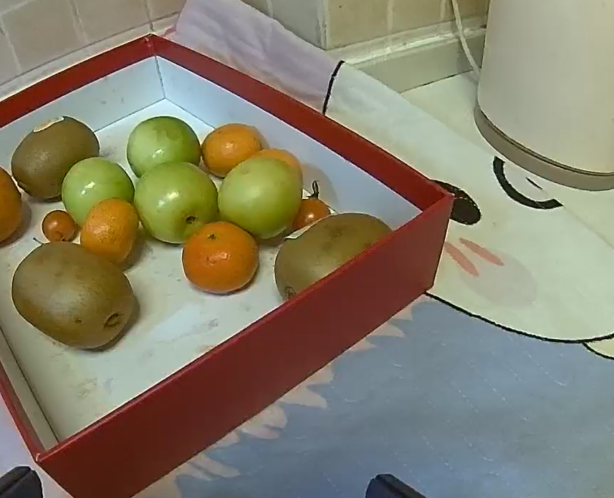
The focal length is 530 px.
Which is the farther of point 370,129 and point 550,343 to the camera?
point 370,129

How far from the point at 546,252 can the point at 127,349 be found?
25.9cm

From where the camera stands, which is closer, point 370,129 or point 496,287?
point 496,287

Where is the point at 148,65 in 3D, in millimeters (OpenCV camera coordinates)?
(-128, -163, 433)

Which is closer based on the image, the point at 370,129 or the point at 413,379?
the point at 413,379

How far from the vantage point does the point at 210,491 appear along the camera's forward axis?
0.722 feet

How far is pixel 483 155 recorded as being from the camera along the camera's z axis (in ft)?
1.21

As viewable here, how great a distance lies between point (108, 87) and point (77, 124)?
7.6cm

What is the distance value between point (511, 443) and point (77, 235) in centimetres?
29.1

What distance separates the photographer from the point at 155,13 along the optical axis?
52.9 centimetres

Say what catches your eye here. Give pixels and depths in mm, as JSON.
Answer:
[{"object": "red box", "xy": [246, 372], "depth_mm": 220}, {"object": "quilted cartoon mat", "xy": [454, 401], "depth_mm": 255}, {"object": "white electric kettle", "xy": [584, 29], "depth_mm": 336}, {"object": "biggest", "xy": [72, 295], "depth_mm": 246}]

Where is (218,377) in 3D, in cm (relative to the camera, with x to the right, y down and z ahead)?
(-3.5, 5.1, 20.8)

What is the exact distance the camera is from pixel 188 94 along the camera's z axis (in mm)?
425

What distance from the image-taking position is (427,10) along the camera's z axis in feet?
1.61

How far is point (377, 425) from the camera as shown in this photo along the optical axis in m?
0.24

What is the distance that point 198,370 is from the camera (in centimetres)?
19.6

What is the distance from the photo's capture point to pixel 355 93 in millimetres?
419

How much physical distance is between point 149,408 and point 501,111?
37.8cm
